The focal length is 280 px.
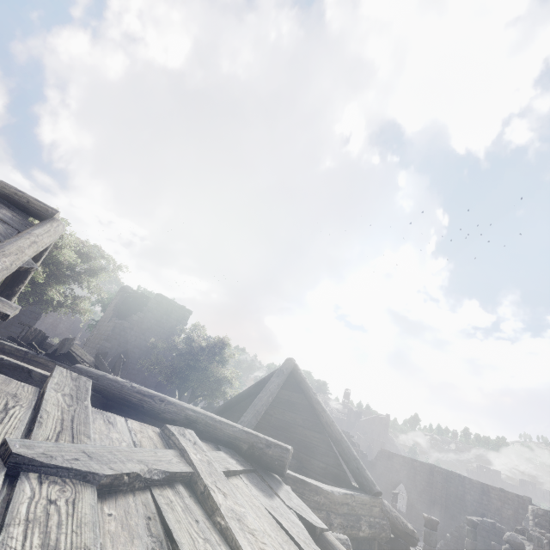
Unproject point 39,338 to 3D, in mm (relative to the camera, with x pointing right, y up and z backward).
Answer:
(-7866, -2114, -9203)

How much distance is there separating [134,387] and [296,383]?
6.87 m

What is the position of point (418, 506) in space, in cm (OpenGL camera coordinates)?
(1650, -2670, -3170)

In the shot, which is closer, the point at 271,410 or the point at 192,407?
the point at 192,407

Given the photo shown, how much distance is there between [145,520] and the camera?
6.60 feet

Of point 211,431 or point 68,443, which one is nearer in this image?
point 68,443

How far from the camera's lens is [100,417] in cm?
323

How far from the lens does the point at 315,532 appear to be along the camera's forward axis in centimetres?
337

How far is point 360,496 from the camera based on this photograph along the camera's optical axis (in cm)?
653

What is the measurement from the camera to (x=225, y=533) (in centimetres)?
223

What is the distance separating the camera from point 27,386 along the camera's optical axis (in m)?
2.96

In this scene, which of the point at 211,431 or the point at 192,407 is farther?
the point at 192,407

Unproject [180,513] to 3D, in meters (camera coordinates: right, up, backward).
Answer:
(-0.76, -1.92, -2.22)

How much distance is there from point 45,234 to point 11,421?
4.96 meters

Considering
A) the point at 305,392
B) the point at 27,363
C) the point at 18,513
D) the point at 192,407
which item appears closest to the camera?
the point at 18,513

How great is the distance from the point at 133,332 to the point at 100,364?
16987 millimetres

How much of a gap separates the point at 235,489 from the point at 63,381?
2.45 metres

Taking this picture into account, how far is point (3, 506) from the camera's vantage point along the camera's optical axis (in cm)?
155

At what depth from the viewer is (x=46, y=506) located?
1635 millimetres

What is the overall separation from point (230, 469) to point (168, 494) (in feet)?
4.31

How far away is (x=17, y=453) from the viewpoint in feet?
5.94

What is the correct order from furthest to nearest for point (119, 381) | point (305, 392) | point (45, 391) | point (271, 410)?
point (271, 410)
point (305, 392)
point (119, 381)
point (45, 391)

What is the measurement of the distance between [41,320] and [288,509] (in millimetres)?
59486
